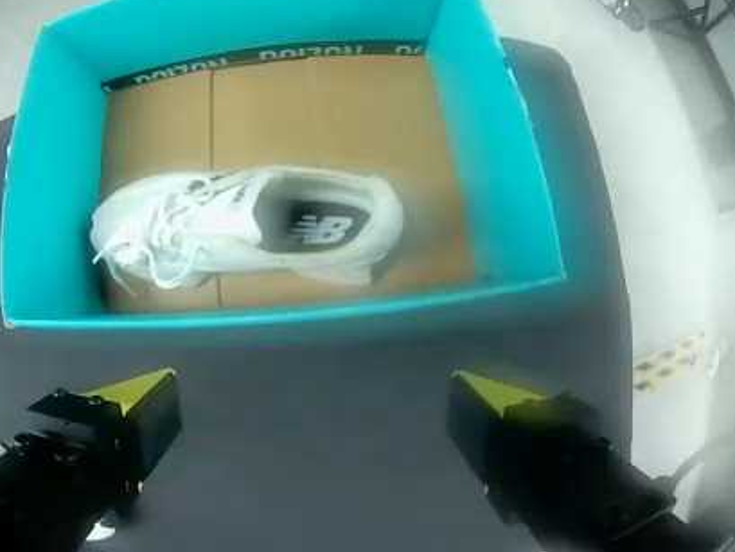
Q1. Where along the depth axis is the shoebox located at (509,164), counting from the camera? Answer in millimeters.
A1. 275 mm.

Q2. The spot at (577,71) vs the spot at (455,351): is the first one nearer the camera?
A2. No.

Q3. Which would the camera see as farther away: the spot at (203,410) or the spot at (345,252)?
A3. The spot at (203,410).

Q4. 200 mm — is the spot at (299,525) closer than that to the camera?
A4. No.

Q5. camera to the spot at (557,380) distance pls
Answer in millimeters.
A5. 387 mm.

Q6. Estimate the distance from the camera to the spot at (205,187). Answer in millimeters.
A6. 262 mm.

